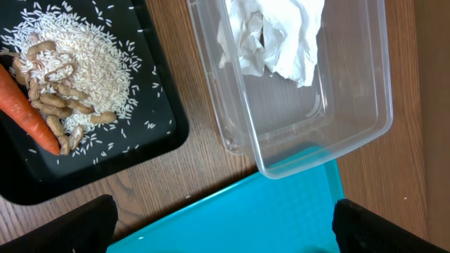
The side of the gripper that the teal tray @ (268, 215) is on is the right.
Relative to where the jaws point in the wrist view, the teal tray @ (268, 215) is 21 cm down.
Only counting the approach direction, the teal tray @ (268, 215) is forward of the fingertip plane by 19 cm.
